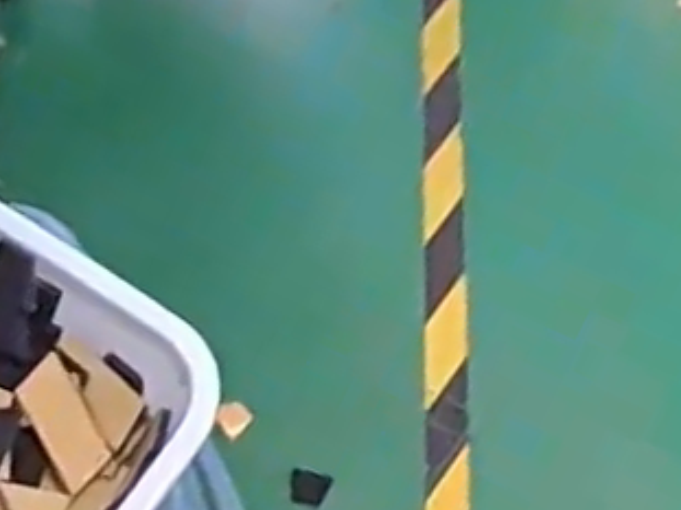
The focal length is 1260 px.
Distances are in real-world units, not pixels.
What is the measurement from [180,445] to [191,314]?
61.3 centimetres

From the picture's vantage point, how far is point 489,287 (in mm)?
1293

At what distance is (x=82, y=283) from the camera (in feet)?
2.368

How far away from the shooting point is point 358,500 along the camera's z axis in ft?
3.913

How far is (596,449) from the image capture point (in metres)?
1.240

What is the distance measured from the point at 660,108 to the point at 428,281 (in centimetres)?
36.5

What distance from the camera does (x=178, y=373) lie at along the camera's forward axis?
28.55 inches

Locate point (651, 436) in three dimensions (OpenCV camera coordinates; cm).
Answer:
(31.0, 18.1, 124.4)

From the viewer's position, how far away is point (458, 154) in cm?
137.1

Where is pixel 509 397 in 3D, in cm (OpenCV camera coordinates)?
(16.8, 14.3, 125.2)

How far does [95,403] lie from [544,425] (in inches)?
25.09

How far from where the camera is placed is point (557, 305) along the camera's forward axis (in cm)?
128.8

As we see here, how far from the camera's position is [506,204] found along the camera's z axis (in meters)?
1.341

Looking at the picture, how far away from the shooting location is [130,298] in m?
0.723

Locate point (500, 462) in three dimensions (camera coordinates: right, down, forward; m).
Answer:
(0.158, 0.206, 1.235)
